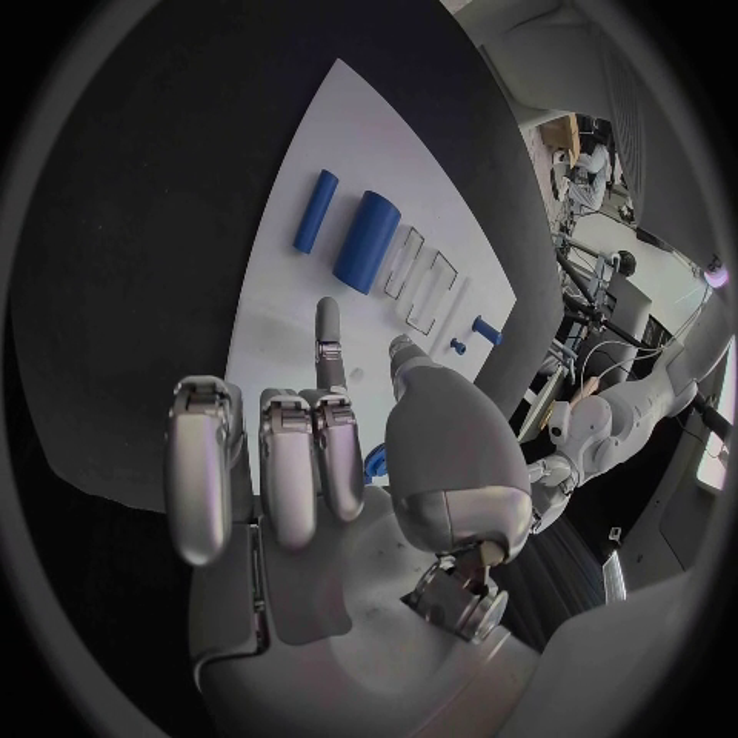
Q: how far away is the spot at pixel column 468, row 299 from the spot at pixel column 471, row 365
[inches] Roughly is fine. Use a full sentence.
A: Measured in 3D, the distance from the spot at pixel column 471, row 365 to the spot at pixel column 468, row 299 is 4 inches.
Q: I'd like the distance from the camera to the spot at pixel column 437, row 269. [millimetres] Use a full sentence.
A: The range from the camera to the spot at pixel column 437, row 269 is 189 millimetres.
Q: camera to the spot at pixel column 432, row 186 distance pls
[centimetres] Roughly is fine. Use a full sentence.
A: The spot at pixel column 432, row 186 is at a depth of 17 centimetres.
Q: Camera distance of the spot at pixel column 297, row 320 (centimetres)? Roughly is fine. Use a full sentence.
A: The estimated depth of the spot at pixel column 297, row 320 from the camera is 17 centimetres.
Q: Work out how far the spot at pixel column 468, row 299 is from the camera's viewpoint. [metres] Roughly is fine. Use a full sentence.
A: From the viewpoint of this photo, the spot at pixel column 468, row 299 is 0.24 metres away.
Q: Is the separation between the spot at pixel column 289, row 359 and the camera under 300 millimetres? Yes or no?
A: yes
